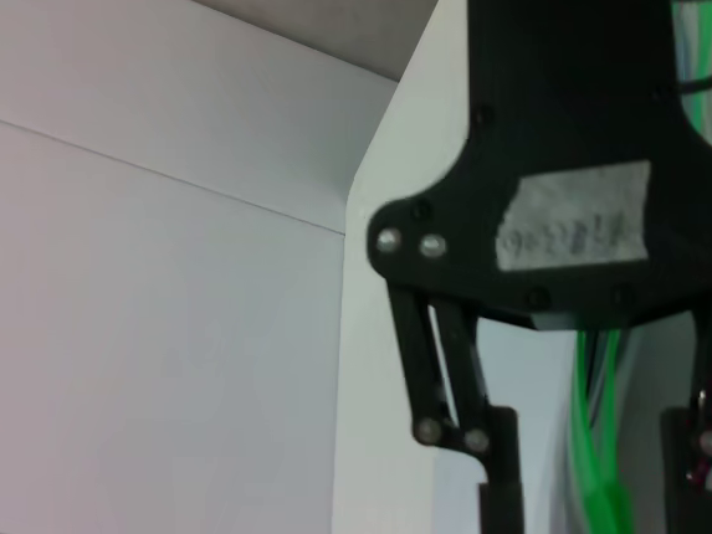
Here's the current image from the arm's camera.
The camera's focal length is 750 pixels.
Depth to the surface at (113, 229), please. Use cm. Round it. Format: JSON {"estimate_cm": 67}
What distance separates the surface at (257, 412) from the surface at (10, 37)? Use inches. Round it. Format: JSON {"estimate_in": 19}
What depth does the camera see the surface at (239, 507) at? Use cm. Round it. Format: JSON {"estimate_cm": 54}
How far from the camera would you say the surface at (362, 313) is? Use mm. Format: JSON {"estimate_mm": 647}
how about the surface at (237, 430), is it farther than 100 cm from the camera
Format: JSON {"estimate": false}
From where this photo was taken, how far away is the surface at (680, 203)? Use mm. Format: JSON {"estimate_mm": 132}
